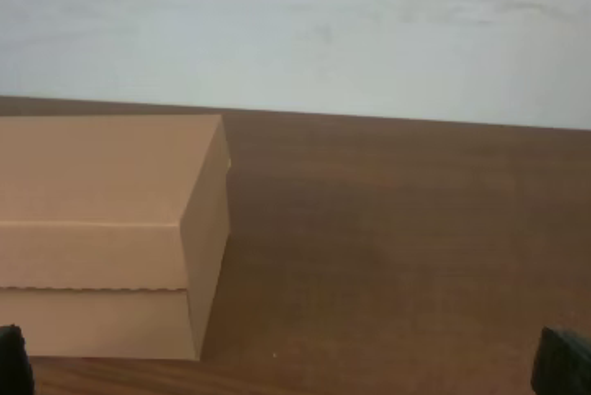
[request] Looking down from my wrist, is the box at (41, 223) off to my left?
(A) Yes
(B) No
[reply] A
[request] Along the approach direction, how far must the gripper still advance to reach the box at (41, 223)?
(A) 3 centimetres
(B) 7 centimetres
(C) 15 centimetres
[reply] C
